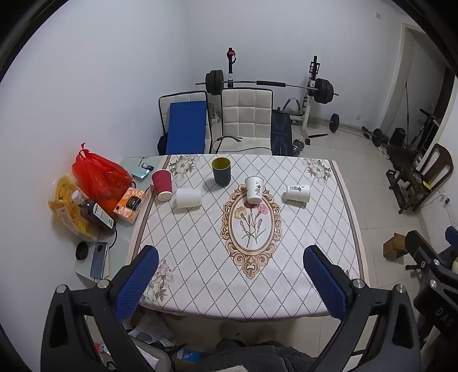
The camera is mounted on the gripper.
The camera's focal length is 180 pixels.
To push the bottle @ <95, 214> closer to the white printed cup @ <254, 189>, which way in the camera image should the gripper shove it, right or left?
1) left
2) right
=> 2
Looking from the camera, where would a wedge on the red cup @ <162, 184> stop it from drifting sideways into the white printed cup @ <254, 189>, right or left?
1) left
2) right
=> 2
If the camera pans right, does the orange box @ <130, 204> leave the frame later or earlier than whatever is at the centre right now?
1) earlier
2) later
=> 1
